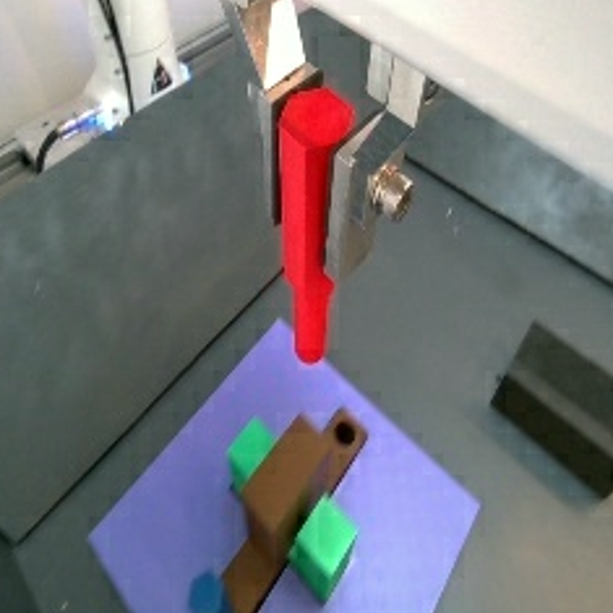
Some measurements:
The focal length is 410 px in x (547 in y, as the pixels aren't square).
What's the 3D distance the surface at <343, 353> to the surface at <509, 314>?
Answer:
0.218 m
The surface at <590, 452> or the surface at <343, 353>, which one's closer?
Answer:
the surface at <590, 452>
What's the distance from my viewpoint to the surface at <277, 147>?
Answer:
0.133 m
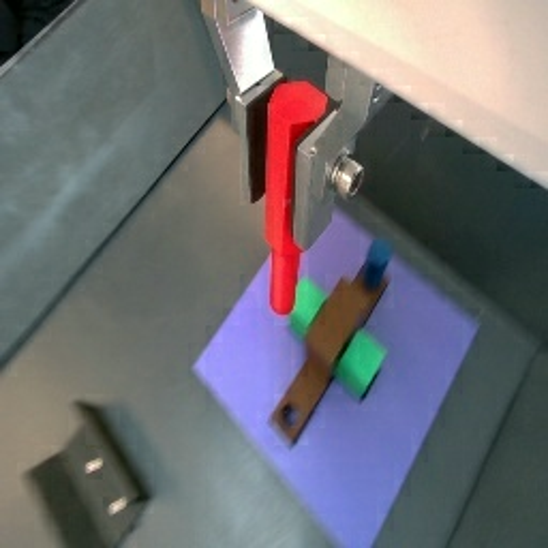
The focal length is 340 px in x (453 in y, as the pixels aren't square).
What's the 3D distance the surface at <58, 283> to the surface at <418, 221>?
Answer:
0.521 m
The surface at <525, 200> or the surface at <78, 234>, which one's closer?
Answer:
the surface at <525, 200>
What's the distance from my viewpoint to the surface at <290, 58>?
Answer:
0.468 m
